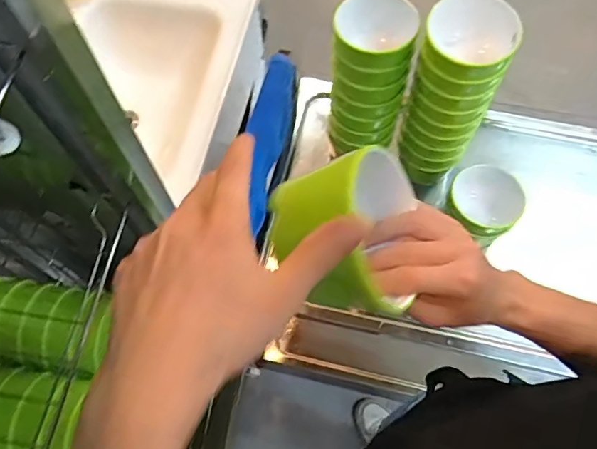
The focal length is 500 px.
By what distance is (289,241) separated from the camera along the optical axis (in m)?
0.340

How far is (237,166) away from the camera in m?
0.282

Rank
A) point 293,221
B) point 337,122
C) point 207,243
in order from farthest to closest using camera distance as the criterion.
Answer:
1. point 337,122
2. point 293,221
3. point 207,243

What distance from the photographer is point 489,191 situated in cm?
78.8

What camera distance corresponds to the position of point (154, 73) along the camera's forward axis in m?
1.016

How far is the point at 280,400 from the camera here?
1391 millimetres

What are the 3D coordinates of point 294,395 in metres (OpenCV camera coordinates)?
(-0.011, 0.461, 1.396)

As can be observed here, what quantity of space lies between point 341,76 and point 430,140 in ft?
0.546

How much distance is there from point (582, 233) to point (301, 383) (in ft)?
2.689

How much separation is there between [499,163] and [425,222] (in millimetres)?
586

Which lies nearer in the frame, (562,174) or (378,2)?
(378,2)

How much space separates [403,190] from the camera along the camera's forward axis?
368 millimetres

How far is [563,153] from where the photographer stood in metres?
0.864

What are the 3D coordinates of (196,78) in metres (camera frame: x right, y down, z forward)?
(-0.212, -0.304, 1.036)

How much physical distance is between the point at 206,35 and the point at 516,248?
2.452ft

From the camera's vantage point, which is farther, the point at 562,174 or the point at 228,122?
the point at 228,122

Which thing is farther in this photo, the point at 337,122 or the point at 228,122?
the point at 228,122

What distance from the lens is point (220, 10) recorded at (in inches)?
39.78

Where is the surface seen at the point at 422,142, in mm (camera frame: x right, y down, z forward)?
(183, -121, 738)

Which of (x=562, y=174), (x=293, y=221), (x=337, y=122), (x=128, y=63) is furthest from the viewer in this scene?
(x=128, y=63)

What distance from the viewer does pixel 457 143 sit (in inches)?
28.57

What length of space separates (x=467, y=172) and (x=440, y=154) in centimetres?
5.5

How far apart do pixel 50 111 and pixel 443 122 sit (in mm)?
482
